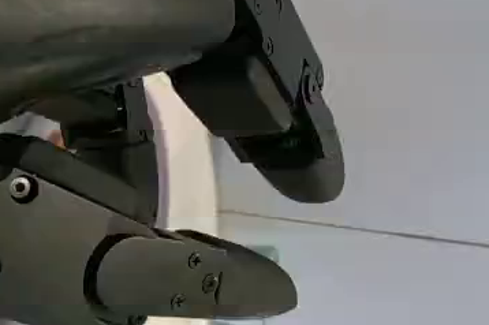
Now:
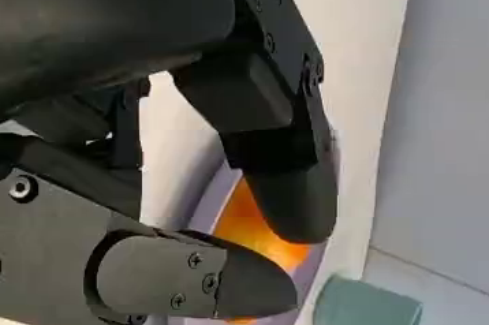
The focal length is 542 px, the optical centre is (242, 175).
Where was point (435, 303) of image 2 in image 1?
[289, 246]
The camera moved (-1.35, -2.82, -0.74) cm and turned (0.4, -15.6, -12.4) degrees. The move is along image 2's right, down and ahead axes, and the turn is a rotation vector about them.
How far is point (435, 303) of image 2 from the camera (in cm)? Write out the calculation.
Same point in image 1: (289, 246)
Lens distortion: small
Corrected for the turn = (289, 246) rotated by (-0.4, 15.6, 12.4) degrees = (426, 280)
Parallax in y = 280 - 303 = -23 px
Pixels from centre = 280 - 175 = 105 px
Depth = (focal length · move down - pixels from centre · move ahead) / parallax = (542 · (-2.82) - 105 · (-0.74)) / (-23) = (-1528.44 - (-77.7)) / (-23) = -1450.74 / (-23) = 63.1 cm
